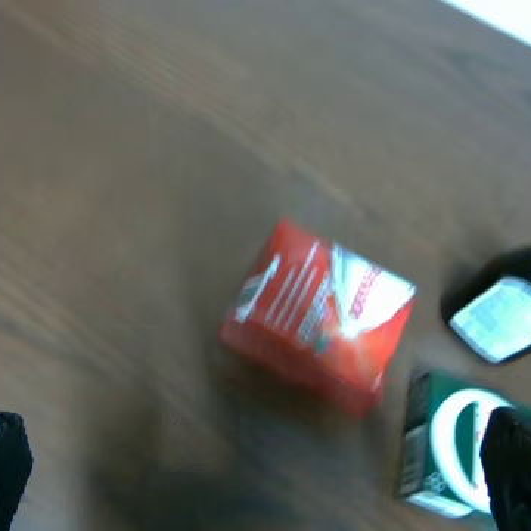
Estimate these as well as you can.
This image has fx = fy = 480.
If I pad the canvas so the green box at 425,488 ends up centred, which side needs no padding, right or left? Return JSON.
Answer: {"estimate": "left"}
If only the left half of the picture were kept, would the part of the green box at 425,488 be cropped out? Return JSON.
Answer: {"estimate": "yes"}
